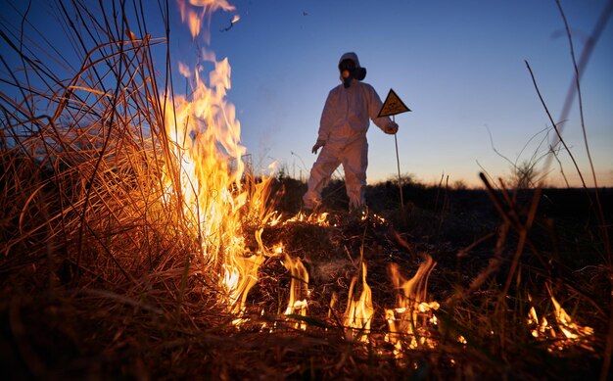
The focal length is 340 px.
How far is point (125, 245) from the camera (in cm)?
163.2
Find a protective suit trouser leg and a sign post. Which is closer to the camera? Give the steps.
Protective suit trouser leg: at (355, 172), depth ≈ 387.6 cm
Sign post: at (393, 111), depth ≈ 344.9 cm
Comparison: 344.9 < 387.6
Closer: sign post
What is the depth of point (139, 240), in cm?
166.6
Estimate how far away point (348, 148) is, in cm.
390.4
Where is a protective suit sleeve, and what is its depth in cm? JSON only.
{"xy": [326, 119], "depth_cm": 406.2}
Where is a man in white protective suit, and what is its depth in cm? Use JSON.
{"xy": [346, 134], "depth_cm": 388.5}
